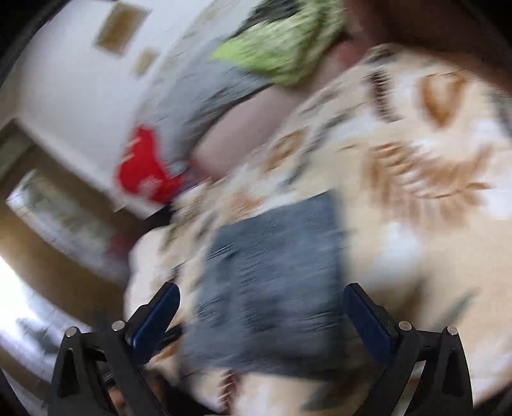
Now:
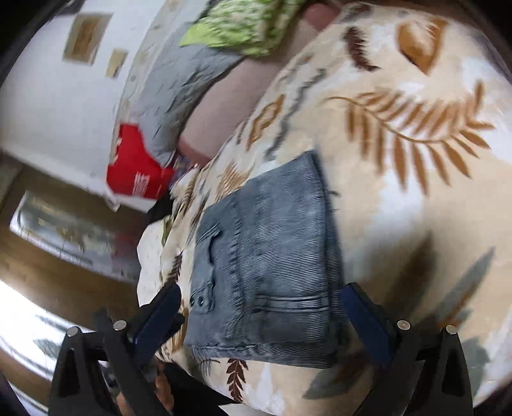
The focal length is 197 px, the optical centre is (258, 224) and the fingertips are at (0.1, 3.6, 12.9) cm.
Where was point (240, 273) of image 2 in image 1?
[252, 293]
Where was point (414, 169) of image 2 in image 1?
[416, 220]
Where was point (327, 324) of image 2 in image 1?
[330, 343]
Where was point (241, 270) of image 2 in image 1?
[253, 291]
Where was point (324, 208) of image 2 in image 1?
[334, 246]
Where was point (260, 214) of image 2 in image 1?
[276, 243]
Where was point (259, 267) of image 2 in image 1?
[271, 290]
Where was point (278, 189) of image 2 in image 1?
[295, 223]
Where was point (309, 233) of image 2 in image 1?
[320, 266]
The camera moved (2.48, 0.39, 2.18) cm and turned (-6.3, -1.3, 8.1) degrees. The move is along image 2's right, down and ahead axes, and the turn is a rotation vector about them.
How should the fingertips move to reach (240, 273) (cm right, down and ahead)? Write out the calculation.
Same point in image 1: (252, 293)
Lens distortion: small
Corrected for the turn = (252, 293) rotated by (6.3, 1.3, -8.1) degrees = (265, 269)
Shift in x = 265 − 240 = 25 px
Pixels from centre = 265 − 258 = 7 px
Depth = (focal length × move right − pixels from centre × move ahead) ÷ shift = (197 × 2.48 − 7 × 2.18) ÷ 25 = (488.56 − 15.26) ÷ 25 = 473.3 ÷ 25 = 18.9 cm
Right of the camera ≈ -1.8 cm
Down from the camera ≈ 4.9 cm
From the fingertips = (right, down, depth) − fingertips = (-1.8, 4.9, 18.9) − (0.1, 3.6, 12.9) = (-1.9, 1.3, 6.0) cm
Would the fingertips close on that exact spot? no
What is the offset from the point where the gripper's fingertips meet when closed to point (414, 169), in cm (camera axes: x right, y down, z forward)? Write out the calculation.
Same point in image 1: (416, 220)
Lens distortion: too large to triangulate
Depth by eye ≈ 11.0 cm
Right of the camera ≈ 11.8 cm
Down from the camera ≈ -4.1 cm
From the fingertips = (right, down, depth) − fingertips = (11.8, -4.1, 11.0) − (0.1, 3.6, 12.9) = (11.7, -7.7, -1.9) cm
Would the fingertips close on that exact spot? no
